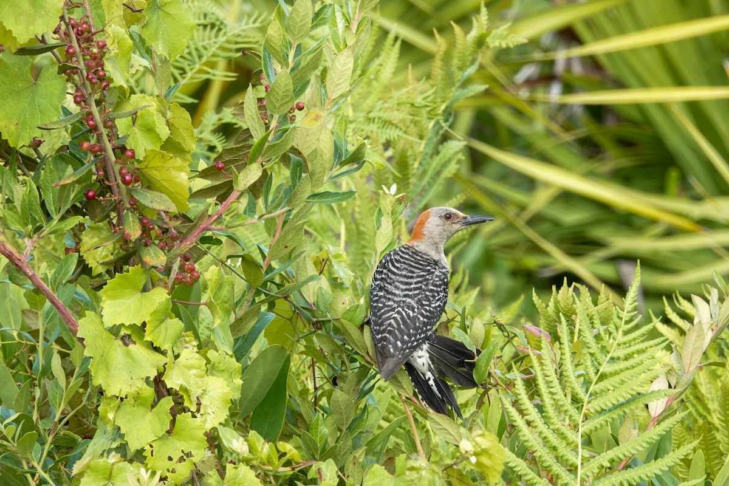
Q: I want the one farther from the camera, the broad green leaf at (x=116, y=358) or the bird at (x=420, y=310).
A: I think the bird.
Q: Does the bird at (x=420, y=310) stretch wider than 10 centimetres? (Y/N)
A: N
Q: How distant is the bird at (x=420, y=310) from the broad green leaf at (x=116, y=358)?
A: Roughly 46.7 centimetres in a straight line.
